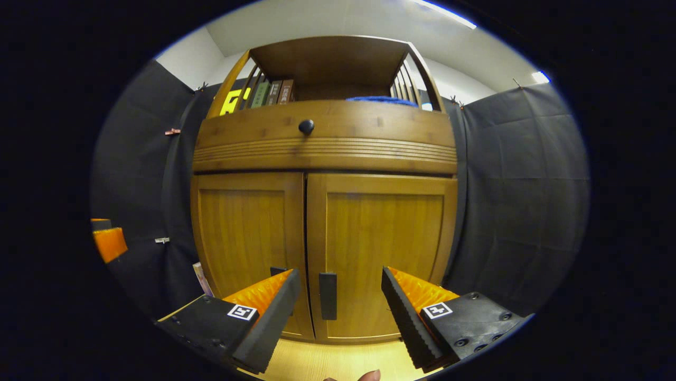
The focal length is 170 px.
**What distance is the point at <386, 254> from the camera at, in cm? A rough figure will do. Return JSON.**
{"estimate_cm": 25}

**What distance is the point at <254, 110> from the camera at, in cm? A rough figure will do. Return JSON.**
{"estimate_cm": 26}

**What distance is the point at <421, 134> from the camera at, in cm? A rough figure will do. Return JSON.**
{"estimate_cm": 25}

**What distance is the point at <348, 275> from the camera at, in cm? A rough figure will do. Return JSON.**
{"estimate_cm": 25}

**What distance is the point at <322, 136> from the camera at, in cm? A rough figure will do. Return JSON.**
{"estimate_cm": 25}

**What distance is the point at <280, 176> from the camera at, in cm? A rough figure will do. Return JSON.**
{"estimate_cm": 26}

**how far away is the point at <236, 178> from the camera in this shot
Answer in cm. A rough figure will do. Return JSON.**
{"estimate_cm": 26}

**How much distance lies between the point at <280, 176> and the point at <236, 178>, point to point, in cm? A rough figure will do. Return JSON.**
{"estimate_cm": 9}

